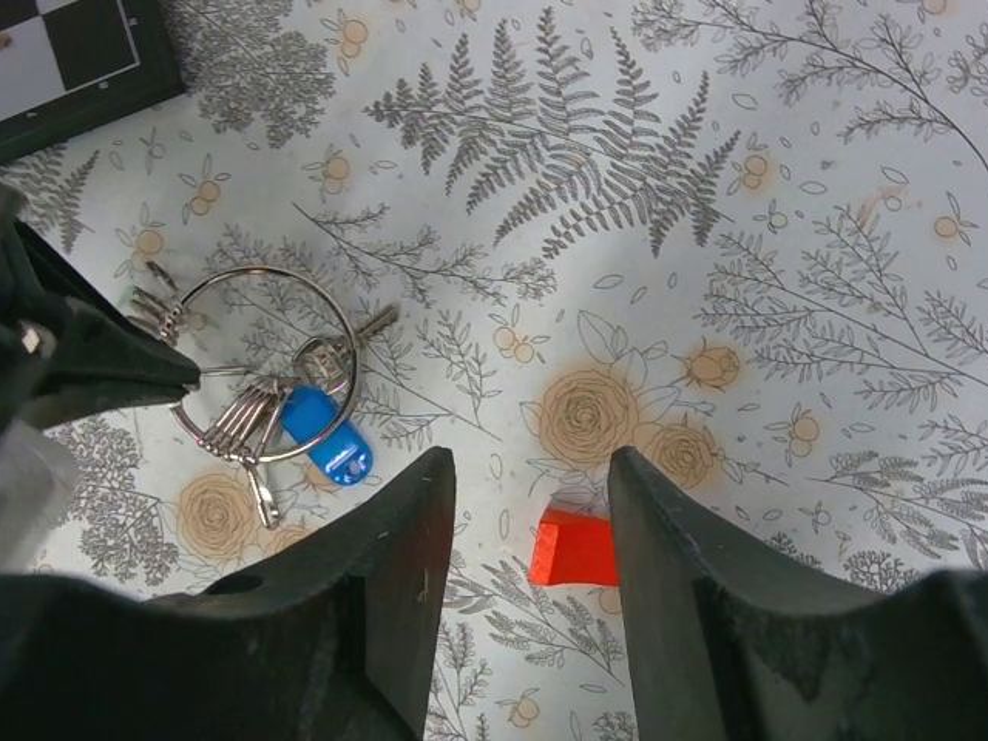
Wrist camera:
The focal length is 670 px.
To line up the gripper with the silver key located at (321, 366), which way, right or left, should the gripper be moved in the camera's view?
A. left B. right
A.

Which direction, left or right, is a sideways-moving arm going if it passes over the red block located at (575, 559) before the silver key located at (321, 366)?
A. left B. right
A.

Going by the picture, should the blue-capped key located at (343, 456) be shifted left or right to make it more off-centre?
A. left B. right
A.

If I exchange the positions of the red block located at (575, 559) and the blue-capped key located at (343, 456), which way does the red block located at (575, 559) travel in this photo, left or right?
A. right B. left
B.

